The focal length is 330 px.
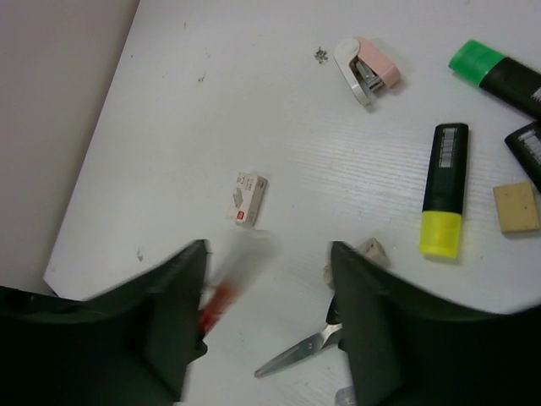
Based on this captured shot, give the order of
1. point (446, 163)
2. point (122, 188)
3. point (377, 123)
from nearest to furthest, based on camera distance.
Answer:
point (446, 163)
point (377, 123)
point (122, 188)

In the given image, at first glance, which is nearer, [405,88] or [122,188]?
[405,88]

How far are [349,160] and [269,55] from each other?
189 millimetres

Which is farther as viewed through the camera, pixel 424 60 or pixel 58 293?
pixel 58 293

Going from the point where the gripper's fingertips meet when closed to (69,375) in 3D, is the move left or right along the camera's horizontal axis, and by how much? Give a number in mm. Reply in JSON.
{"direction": "left", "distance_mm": 33}

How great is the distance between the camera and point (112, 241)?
1.720 ft

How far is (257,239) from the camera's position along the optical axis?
0.357 metres

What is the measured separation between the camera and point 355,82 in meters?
0.300

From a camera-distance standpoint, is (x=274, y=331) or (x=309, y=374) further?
(x=274, y=331)

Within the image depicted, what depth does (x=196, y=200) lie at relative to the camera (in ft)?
1.407

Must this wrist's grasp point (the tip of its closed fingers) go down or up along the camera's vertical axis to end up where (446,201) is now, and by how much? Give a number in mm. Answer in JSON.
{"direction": "up", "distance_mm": 21}

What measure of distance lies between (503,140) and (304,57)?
0.223 m

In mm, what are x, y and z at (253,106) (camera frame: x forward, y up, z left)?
(408, 116, 18)

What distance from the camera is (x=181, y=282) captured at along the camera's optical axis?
10.7cm

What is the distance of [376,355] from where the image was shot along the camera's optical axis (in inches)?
3.16

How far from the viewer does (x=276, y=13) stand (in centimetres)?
42.3

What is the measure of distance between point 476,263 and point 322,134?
179 millimetres

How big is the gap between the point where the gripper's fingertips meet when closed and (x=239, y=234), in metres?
0.227

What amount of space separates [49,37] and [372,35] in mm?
563

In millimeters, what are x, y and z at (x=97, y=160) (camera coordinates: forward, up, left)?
(621, 77, 319)

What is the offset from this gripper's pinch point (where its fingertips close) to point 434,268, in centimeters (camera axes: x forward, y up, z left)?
(10.3, -3.0, -12.7)

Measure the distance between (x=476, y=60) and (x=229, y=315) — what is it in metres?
0.322

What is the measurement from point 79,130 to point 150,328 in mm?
687

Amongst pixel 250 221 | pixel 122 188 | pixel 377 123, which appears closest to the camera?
pixel 377 123

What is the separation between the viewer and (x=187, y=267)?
114 mm

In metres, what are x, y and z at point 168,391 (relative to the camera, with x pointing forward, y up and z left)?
(0.094, -0.054, 0.028)

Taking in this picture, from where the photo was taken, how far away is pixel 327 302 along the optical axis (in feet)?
0.968
